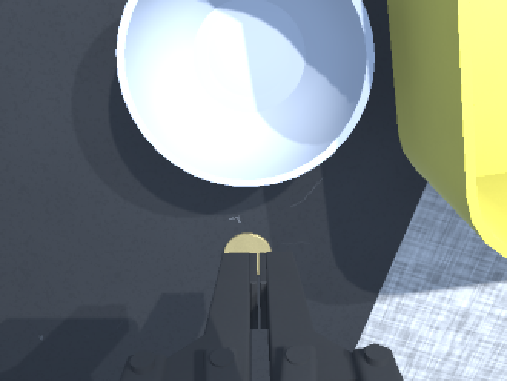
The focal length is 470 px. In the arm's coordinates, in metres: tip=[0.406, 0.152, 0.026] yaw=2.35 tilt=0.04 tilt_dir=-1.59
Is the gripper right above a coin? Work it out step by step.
Coin: at (248, 245)
Going straight down, the gripper lands at: (261, 169)
Offset right in the picture ≈ -0.007 m
Offset up in the picture ≈ -0.038 m
Picture right, in the arm's axes = (cos(yaw), sin(yaw)) = (cos(2.35), sin(2.35)) = (-0.703, 0.711)
Picture up, in the arm's axes = (-sin(yaw), cos(yaw)) = (-0.711, -0.703)
Move = offset right × picture right + offset up × picture up = -0.007 × (-0.703, 0.711) + (-0.038) × (-0.711, -0.703) = (0.032, 0.022) m
Goal = tip + move = (0.406, 0.152) + (0.032, 0.022) = (0.438, 0.174) m
Distance to move = √(0.032² + 0.022²) = 0.039 m
Lined up (within 0.02 m)? 0.039 ≥ 0.02, so no
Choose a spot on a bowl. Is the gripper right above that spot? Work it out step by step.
Bowl: at (245, 56)
Going straight down, the gripper lands at: (261, 169)
Offset right in the picture ≈ -0.006 m
Offset up in the picture ≈ 0.054 m
Picture right, in the arm's axes = (cos(yaw), sin(yaw)) = (cos(2.35), sin(2.35)) = (-0.703, 0.711)
Picture up, in the arm's axes = (-sin(yaw), cos(yaw)) = (-0.711, -0.703)
Move = offset right × picture right + offset up × picture up = -0.006 × (-0.703, 0.711) + 0.054 × (-0.711, -0.703) = (-0.034, -0.042) m
Goal = tip + move = (0.406, 0.152) + (-0.034, -0.042) = (0.372, 0.110) m
Distance to move = √((-0.034)² + (-0.042)²) = 0.054 m
Lined up (within 0.02 m)? 0.054 ≥ 0.02, so no
